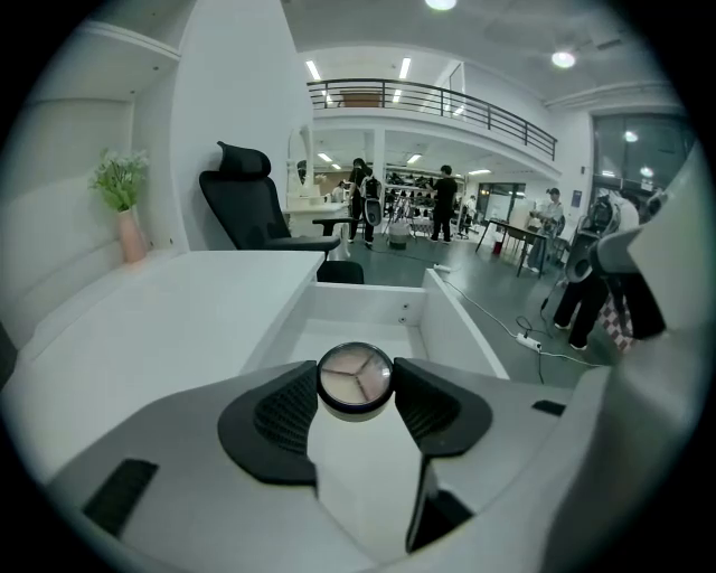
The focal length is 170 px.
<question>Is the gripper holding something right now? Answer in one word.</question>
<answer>Yes</answer>
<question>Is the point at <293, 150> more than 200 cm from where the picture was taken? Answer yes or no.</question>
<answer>no</answer>
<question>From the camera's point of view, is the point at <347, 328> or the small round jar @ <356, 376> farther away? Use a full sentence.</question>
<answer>Comparing how far the small round jar @ <356, 376> and the point at <347, 328> are from the camera, the farther is the point at <347, 328>.</answer>
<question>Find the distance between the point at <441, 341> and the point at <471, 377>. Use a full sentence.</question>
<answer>The actual distance between the point at <441, 341> and the point at <471, 377> is close to 16.6 cm.</answer>
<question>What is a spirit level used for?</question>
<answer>It is used to check whether a surface is perfectly horizontal or vertical.</answer>
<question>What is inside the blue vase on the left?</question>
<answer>The vase is pink; it holds flowers.</answer>
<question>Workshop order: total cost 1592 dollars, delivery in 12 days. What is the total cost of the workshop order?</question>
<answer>The total cost is 1592 dollars.</answer>
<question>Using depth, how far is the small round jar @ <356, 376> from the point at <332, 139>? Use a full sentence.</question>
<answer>The actual distance between the small round jar @ <356, 376> and the point at <332, 139> is close to 476.9 cm.</answer>
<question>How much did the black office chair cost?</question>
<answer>Can't tell from the photo.</answer>
